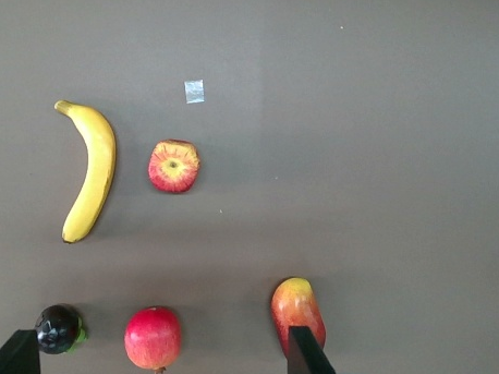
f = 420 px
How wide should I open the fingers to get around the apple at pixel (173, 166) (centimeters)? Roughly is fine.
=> About 6 cm, judging by the image.
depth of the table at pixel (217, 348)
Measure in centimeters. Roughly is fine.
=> 61 cm.
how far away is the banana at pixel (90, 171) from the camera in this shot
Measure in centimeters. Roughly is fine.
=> Around 55 cm.
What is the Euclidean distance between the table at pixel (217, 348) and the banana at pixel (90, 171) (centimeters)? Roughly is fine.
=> They're about 31 cm apart.
